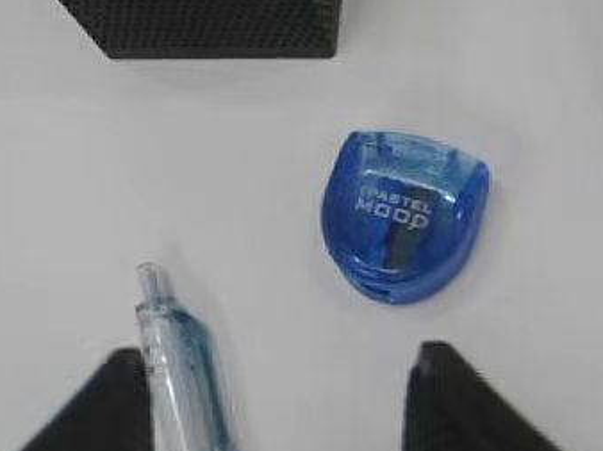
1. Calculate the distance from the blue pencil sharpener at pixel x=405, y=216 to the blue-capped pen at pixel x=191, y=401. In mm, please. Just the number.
69
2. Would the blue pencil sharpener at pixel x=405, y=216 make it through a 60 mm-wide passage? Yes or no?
yes
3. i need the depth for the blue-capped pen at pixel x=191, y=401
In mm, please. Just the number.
213
